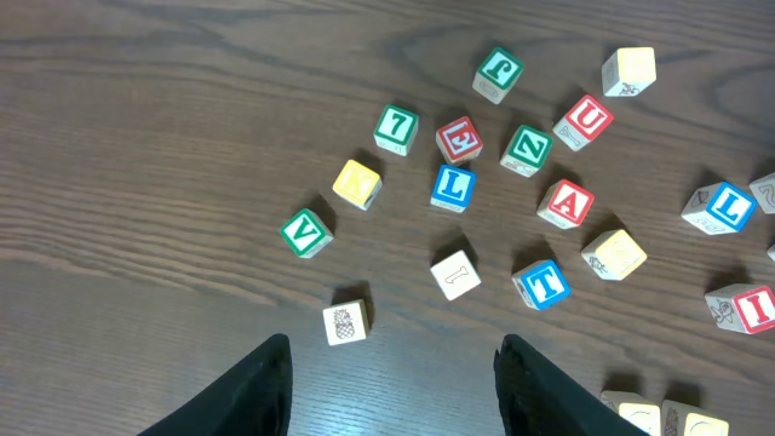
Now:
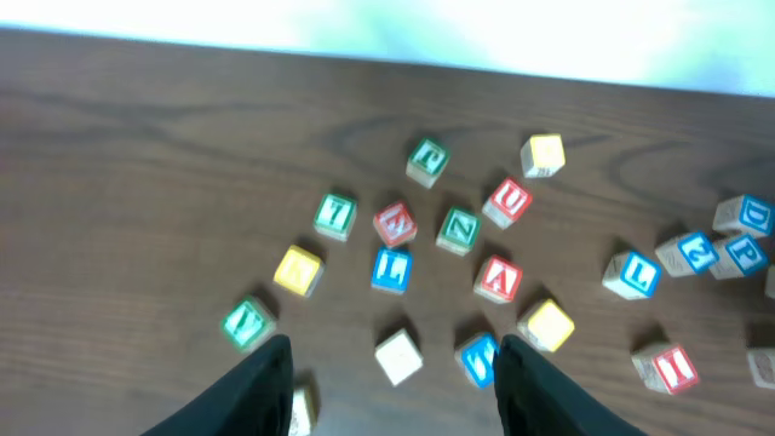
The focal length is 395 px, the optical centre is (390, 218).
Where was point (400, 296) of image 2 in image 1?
[459, 214]
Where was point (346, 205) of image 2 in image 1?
[408, 118]
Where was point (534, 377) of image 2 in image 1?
on the gripper
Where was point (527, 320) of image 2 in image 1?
[593, 248]
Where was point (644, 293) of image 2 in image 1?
[733, 227]
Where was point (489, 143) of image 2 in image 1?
[568, 56]
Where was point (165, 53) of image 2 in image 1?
out of view
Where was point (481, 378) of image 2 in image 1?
[540, 300]
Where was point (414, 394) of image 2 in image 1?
[469, 312]
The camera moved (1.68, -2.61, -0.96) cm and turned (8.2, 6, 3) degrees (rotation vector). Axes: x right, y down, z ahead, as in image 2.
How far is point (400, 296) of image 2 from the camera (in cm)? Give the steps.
Same point in image 1: (459, 214)
Lens distortion: small
With the camera's turn undone = (459, 214) rotated by (-8.2, -6, -3) degrees = (419, 268)
Parallax in y = 268 - 296 = -28 px
Pixels from centre = 268 - 218 = 50 px
Depth = (focal length · move down - pixels from centre · move ahead) / parallax = (395 · (-2.61) - 50 · (-0.96)) / (-28) = (-1030.95 - (-48)) / (-28) = -982.95 / (-28) = 35.1 cm
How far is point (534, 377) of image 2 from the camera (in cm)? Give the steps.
Same point in image 1: it moves with the camera, so can't triangulate
Depth by eye ≈ 7.2 cm
